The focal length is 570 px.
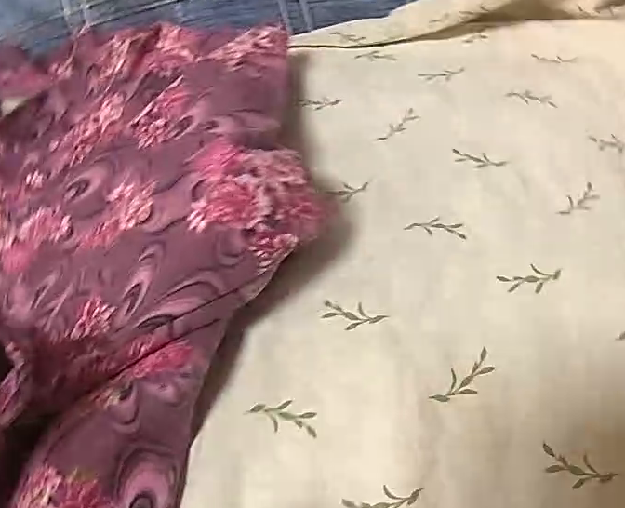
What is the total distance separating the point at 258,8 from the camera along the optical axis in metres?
0.426

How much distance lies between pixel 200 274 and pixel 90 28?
1.145 feet

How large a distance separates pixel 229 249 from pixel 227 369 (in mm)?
47

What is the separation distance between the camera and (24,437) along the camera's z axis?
18.4 cm

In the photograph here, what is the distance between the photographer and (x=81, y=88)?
1.343 feet

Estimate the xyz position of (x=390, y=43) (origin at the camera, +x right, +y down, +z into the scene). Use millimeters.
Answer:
(53, -153, 390)

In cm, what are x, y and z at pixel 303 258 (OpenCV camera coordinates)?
(-0.4, 0.2, 25.6)

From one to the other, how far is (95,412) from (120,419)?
10 millimetres

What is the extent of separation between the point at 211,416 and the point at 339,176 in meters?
0.142

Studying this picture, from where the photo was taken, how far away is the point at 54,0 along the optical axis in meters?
0.439

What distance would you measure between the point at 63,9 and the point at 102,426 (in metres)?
0.410

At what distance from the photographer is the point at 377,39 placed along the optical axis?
1.277 feet

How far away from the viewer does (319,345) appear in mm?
225

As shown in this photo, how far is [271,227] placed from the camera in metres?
0.230

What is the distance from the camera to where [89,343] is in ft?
0.671

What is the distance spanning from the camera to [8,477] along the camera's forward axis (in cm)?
17.4

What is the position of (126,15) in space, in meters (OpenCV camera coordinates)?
(-0.154, -0.210, 0.443)
